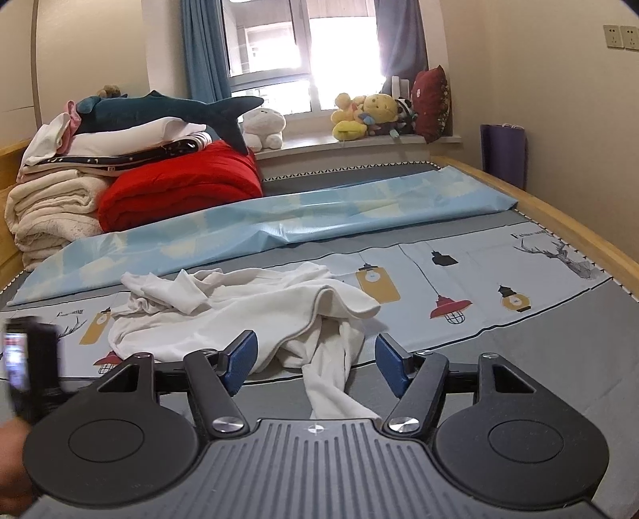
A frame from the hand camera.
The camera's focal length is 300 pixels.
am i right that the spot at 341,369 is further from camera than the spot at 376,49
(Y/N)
N.
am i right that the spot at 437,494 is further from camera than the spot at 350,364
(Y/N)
N.
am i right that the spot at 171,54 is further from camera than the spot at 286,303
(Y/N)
Y.
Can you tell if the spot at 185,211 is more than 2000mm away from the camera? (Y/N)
N.
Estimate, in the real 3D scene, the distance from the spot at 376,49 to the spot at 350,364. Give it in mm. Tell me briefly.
About 2099mm, straight-line.
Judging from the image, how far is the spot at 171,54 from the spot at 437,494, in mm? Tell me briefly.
Just about 1973mm.
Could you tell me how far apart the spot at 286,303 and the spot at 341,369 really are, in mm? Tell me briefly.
Estimated: 126mm.
